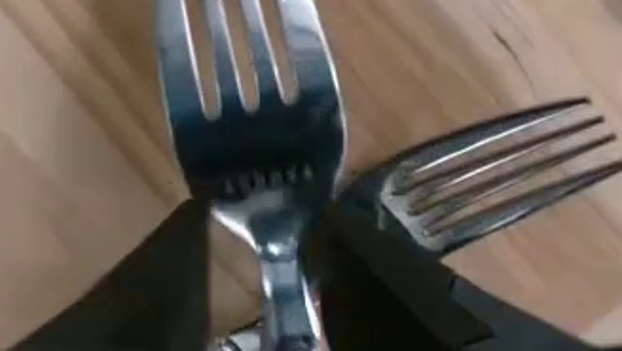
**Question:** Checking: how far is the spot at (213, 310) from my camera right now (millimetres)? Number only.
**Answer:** 126

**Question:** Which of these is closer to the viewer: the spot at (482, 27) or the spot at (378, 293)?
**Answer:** spot at (378, 293)

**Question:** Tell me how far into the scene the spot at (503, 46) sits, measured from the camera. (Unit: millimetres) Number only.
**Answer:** 125

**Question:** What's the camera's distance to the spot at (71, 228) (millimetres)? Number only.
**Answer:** 118

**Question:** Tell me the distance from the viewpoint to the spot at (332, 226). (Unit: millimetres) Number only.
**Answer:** 94

